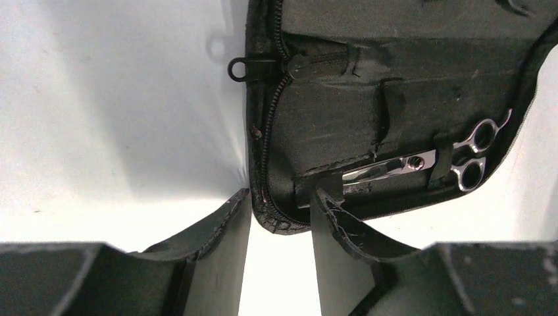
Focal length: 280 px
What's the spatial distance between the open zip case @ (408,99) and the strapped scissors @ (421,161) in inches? 1.7
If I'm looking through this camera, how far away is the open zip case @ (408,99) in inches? 6.6
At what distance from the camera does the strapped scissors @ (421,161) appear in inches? 7.3
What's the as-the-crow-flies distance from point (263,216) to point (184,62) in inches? 3.4
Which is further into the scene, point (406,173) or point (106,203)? point (406,173)
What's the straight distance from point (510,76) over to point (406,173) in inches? 4.3
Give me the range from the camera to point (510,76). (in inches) 7.9
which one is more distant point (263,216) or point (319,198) point (263,216)
